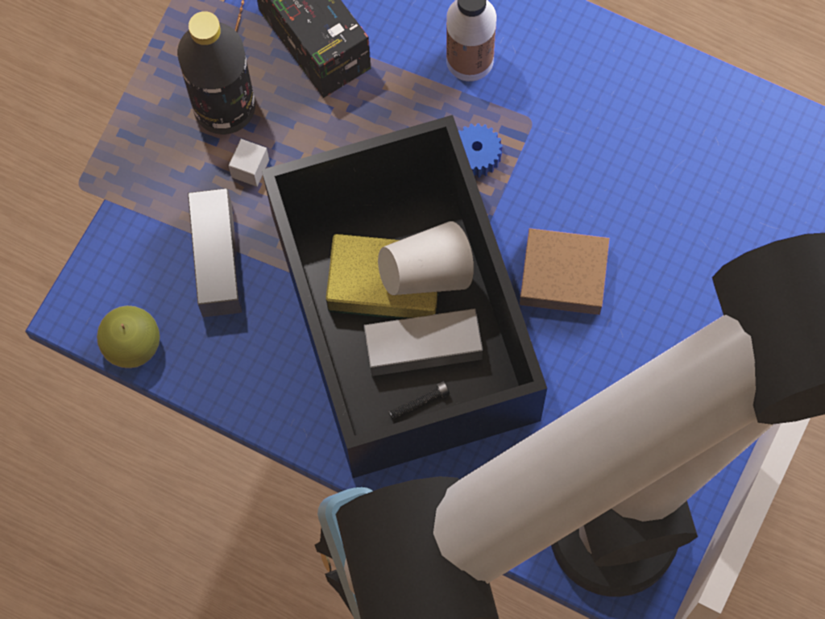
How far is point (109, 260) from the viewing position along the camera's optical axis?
197.6 centimetres

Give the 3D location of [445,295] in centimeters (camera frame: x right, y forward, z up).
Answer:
(3.5, 195.5, 1.5)

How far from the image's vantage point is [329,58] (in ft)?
6.44

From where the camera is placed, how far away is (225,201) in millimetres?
1948

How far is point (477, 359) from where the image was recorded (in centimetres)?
193.0

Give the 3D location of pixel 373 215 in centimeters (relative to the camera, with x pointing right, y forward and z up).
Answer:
(-4.1, 198.4, 9.9)

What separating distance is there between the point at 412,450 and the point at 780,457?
420mm

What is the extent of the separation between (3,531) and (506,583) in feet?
2.43

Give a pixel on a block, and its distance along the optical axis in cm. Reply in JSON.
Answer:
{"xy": [423, 342], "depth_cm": 190.5}

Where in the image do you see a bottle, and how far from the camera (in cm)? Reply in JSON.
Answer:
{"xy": [216, 75], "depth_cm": 189.2}

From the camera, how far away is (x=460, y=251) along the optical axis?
6.128ft

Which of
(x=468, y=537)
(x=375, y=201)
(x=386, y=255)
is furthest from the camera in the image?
(x=375, y=201)

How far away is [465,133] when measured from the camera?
199.1 cm

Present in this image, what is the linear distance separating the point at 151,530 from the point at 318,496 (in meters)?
0.25

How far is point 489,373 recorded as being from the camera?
192.7 centimetres

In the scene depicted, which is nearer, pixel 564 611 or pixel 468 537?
pixel 468 537

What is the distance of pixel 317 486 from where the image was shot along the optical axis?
2.77 metres

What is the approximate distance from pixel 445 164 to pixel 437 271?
164 millimetres

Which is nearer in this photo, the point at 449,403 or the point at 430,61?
the point at 449,403
